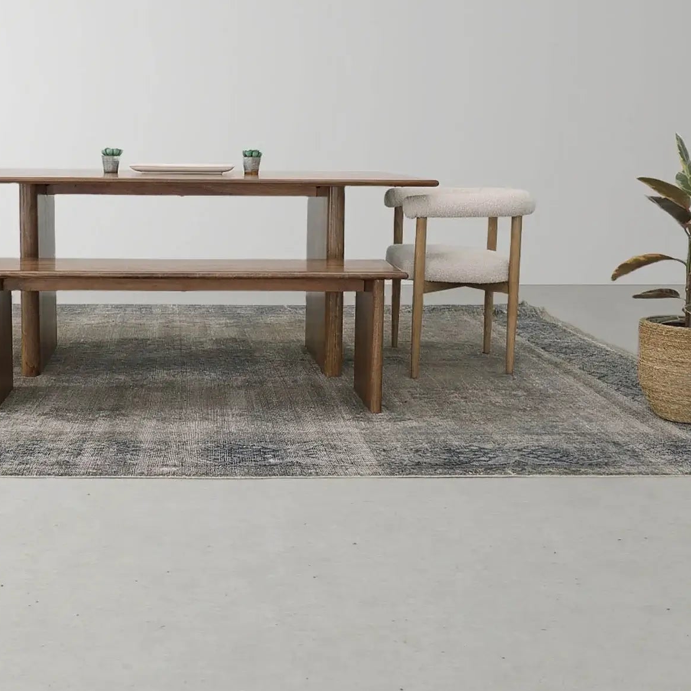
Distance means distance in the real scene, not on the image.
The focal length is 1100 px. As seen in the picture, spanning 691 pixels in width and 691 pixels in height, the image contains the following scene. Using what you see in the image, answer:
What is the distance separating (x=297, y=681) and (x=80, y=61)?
205 inches

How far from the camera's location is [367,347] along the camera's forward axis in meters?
3.64

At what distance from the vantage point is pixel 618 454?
318cm

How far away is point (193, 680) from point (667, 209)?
229cm

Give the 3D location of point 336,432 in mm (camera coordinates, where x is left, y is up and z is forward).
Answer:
(27, -261, 3345)

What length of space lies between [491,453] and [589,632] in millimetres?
1096

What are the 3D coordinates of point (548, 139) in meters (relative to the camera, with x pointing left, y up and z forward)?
(-1.23, 1.25, 6.69)

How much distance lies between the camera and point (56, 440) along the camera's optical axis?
10.4 ft

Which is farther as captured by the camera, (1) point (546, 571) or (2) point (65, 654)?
(1) point (546, 571)

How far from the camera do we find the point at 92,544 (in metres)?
2.42

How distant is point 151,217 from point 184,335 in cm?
192

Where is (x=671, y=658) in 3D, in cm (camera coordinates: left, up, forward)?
(-57, -55, 200)

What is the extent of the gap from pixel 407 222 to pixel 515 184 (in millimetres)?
704

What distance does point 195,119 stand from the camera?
21.2 ft

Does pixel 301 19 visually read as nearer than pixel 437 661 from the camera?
No

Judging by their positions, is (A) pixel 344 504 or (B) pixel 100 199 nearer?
(A) pixel 344 504

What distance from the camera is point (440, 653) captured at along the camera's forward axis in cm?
198

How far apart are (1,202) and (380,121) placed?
232 cm

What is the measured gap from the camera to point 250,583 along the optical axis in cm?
225

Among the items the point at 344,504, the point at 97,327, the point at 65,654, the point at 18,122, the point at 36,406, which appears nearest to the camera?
the point at 65,654

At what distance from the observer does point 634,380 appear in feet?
13.5

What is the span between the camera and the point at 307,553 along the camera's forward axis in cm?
242

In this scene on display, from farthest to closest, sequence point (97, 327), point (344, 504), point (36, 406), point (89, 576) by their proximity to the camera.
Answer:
point (97, 327), point (36, 406), point (344, 504), point (89, 576)
